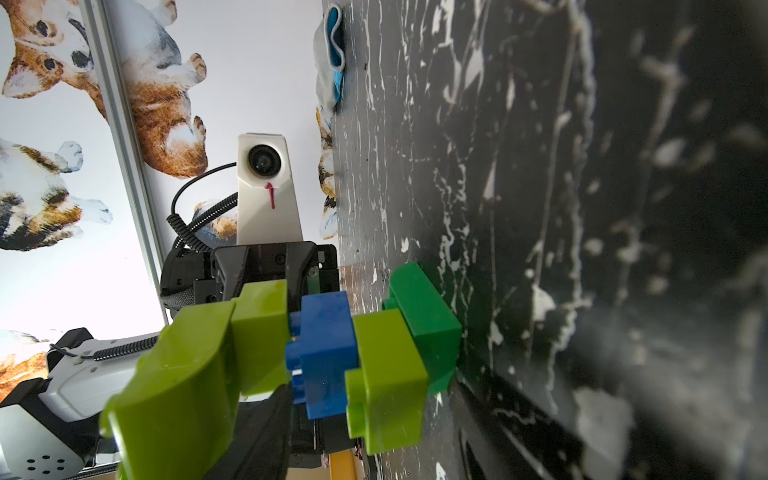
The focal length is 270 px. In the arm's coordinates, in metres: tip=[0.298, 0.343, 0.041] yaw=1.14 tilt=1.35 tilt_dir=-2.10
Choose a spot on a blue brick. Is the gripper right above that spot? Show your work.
Blue brick: at (324, 351)
Spot straight below the gripper: (375, 397)
Offset right in the picture ≈ 0.002 m
Offset up in the picture ≈ 0.023 m
Picture right, in the arm's axes = (cos(yaw), sin(yaw)) = (cos(1.14), sin(1.14)) = (0.418, 0.909)
Picture up, in the arm's axes = (-sin(yaw), cos(yaw)) = (-0.909, 0.418)
Move = offset right × picture right + offset up × picture up = 0.002 × (0.418, 0.909) + 0.023 × (-0.909, 0.418) = (-0.020, 0.011) m
Goal = tip + move = (0.298, 0.343) + (-0.020, 0.011) = (0.278, 0.354) m
Length of the move = √((-0.020)² + 0.011²) = 0.023 m
Lined up (within 0.02 m)? 0.023 ≥ 0.02, so no
